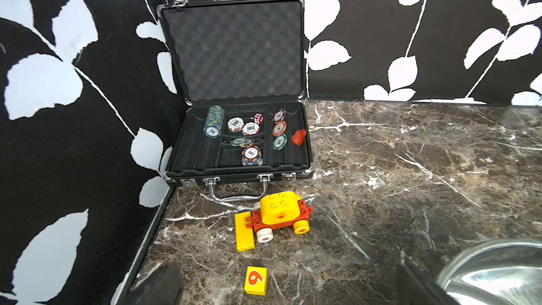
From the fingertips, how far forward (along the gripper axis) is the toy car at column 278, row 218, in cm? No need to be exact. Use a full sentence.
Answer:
The forward distance from the fingertips along the approach axis to the toy car at column 278, row 218 is 21 cm.
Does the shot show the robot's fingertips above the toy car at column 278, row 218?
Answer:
No.
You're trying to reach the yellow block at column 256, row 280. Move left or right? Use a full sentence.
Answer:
The yellow block at column 256, row 280 lies to the gripper's left.
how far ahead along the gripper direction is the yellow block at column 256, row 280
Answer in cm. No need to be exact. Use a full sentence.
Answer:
Along the tool axis, the yellow block at column 256, row 280 sits beyond the tool tip by 14 cm.
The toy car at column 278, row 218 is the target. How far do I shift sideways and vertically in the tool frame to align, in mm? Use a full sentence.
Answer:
The sideways and vertical offset from the gripper's axis to the toy car at column 278, row 218 is 13 mm left and 168 mm down.
